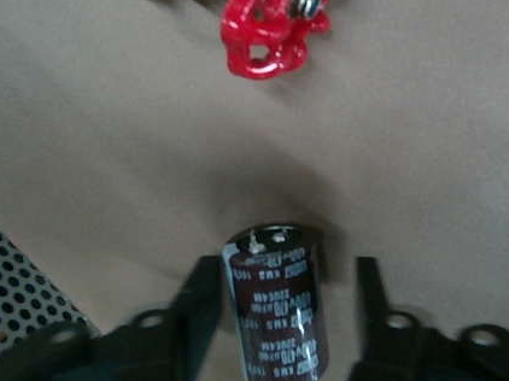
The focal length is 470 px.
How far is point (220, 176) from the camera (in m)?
0.162
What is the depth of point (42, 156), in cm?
16.0
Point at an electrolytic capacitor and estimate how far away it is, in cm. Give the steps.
Location: (270, 261)
Opposite edges: (235, 314), (321, 305)
Apparent span = sqrt((321 - 235)^2 + (314 - 305)^2) = 86 px
Actual span: about 2.7 cm
Depth = focal length * actual span / apparent span = 470 * 2.7 / 86 = 14.8 cm
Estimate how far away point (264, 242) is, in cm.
14.9
